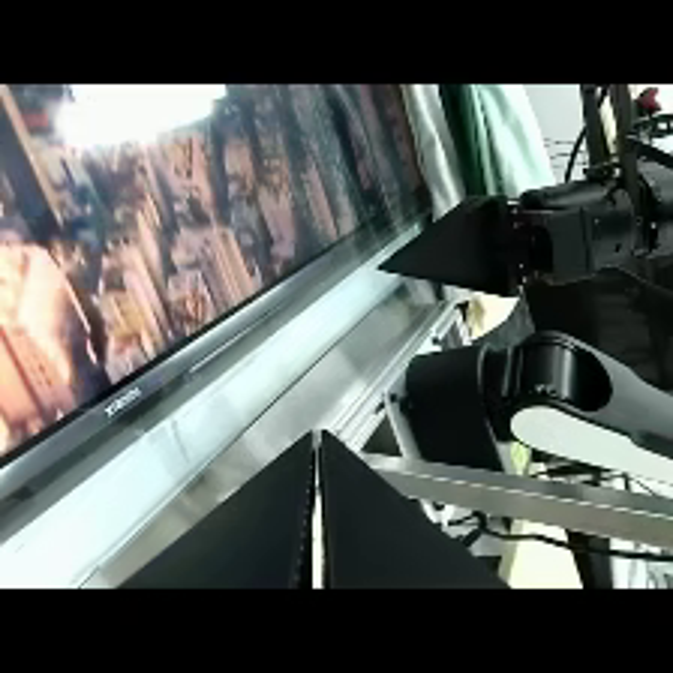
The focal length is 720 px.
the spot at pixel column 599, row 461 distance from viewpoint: 572 millimetres
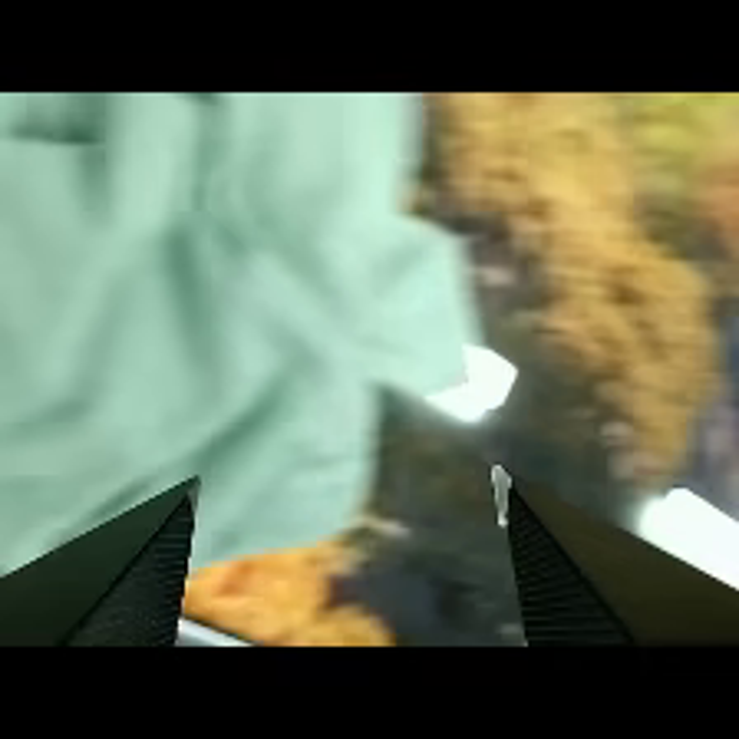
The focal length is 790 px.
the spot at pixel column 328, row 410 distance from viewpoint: 359 millimetres
